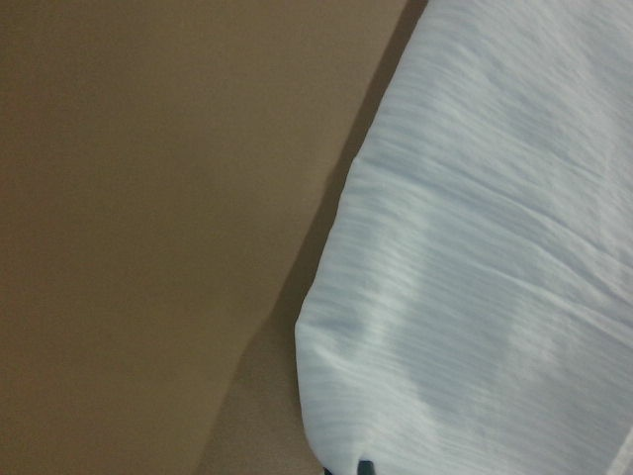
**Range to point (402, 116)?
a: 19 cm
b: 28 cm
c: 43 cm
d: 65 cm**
a

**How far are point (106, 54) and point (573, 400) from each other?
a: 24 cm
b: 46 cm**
a

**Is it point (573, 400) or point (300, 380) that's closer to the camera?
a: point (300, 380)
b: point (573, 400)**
a

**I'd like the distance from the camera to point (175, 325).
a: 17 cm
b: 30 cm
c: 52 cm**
a

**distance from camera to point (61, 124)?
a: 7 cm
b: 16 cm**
b

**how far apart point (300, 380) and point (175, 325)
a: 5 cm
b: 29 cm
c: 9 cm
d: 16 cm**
a

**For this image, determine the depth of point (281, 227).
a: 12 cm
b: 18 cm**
b

